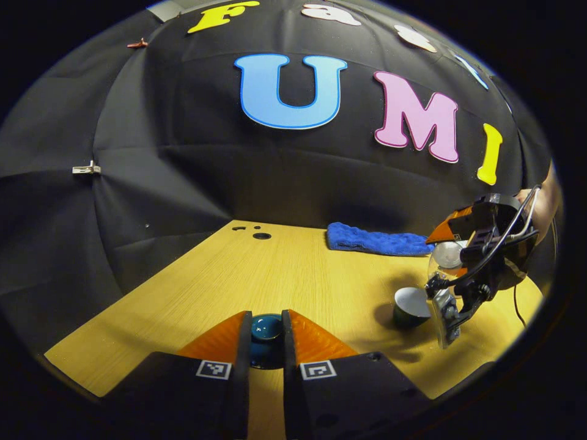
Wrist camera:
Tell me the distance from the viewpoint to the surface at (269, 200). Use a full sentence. The range from the camera to the surface at (269, 200) is 631 mm.
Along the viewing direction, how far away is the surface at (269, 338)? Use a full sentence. The scene depth at the surface at (269, 338) is 103 mm.
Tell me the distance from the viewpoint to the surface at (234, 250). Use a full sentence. The range from the camera to the surface at (234, 250) is 445 mm.
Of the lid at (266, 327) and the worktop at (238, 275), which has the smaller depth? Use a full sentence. Of the lid at (266, 327) and the worktop at (238, 275), the one in front from the camera's view is the lid.
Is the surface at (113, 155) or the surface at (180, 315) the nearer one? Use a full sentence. Between the surface at (113, 155) and the surface at (180, 315), the one that comes first in depth is the surface at (180, 315).
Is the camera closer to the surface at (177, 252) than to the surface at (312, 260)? no
